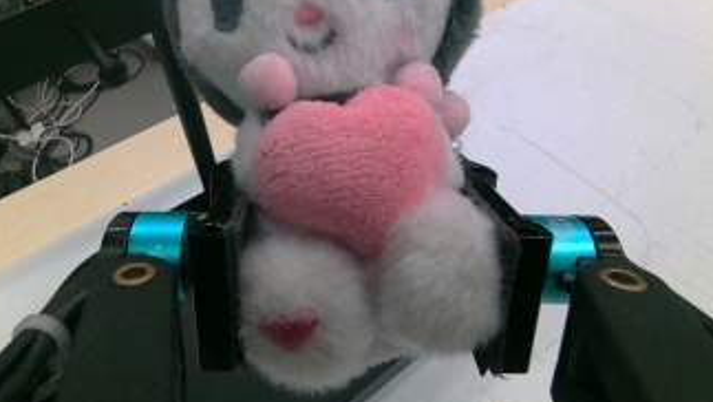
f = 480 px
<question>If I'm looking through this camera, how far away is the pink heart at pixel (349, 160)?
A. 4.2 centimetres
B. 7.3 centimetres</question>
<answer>B.</answer>
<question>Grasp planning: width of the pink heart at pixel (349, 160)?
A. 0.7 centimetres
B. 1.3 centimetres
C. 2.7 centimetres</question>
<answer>C.</answer>
